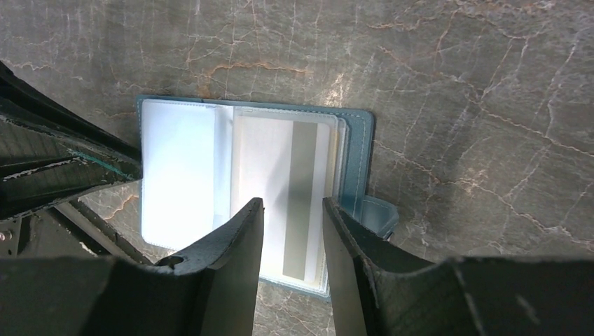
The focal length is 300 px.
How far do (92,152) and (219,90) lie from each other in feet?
0.27

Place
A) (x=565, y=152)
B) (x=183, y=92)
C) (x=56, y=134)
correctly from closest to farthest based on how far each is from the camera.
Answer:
(x=565, y=152), (x=56, y=134), (x=183, y=92)

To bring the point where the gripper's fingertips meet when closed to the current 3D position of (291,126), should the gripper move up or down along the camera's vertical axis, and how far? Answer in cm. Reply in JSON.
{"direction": "up", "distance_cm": 4.0}

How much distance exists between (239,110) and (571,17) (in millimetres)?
148

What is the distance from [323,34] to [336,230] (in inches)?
3.95

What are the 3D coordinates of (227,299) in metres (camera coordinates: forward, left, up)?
(0.069, 0.016, -0.030)

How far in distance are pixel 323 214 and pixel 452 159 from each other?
62mm

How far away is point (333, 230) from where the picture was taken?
0.341 feet

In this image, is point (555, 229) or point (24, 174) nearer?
point (555, 229)

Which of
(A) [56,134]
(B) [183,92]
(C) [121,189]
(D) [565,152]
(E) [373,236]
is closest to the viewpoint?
(E) [373,236]

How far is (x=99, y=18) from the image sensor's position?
0.21 meters

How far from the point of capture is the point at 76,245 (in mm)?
263

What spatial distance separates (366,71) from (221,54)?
0.09 metres

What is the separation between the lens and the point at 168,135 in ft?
0.61

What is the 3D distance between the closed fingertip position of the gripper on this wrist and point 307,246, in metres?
0.03

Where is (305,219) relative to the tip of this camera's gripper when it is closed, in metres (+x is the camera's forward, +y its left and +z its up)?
(0.014, -0.007, -0.010)

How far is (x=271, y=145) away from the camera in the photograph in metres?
0.17

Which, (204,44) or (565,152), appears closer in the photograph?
(565,152)

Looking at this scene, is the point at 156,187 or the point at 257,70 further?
the point at 156,187

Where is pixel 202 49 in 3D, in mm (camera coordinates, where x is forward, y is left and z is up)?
(180, 55, 72)

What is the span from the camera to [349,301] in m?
0.07

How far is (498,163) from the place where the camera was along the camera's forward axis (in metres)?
0.13

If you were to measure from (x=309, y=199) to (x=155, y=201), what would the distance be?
4.28 inches

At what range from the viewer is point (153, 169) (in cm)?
19.6

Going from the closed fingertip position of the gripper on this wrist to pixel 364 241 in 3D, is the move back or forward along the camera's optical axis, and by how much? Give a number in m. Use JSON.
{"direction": "back", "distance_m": 0.060}

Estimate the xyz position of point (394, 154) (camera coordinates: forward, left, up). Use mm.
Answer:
(144, -47, 7)

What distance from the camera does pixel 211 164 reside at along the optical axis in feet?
0.59
